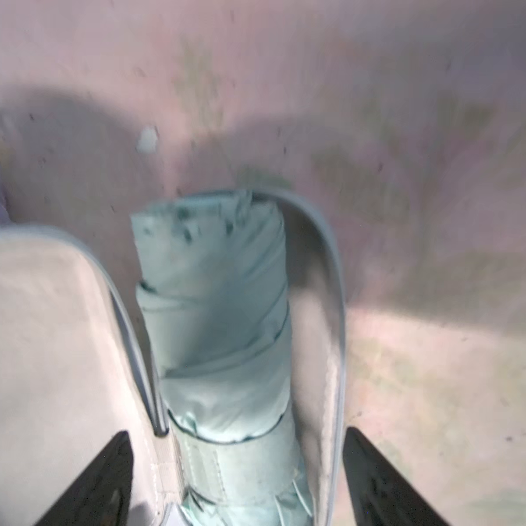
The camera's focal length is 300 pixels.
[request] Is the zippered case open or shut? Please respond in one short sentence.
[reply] The zippered case is open.
[request] Say the depth of the mint umbrella located at (215, 309). I need it in cm. Answer in JSON.
[reply] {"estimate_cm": 9.7}
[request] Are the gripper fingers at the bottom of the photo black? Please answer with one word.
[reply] Yes
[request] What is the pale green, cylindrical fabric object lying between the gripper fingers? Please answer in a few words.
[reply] A compact umbrella
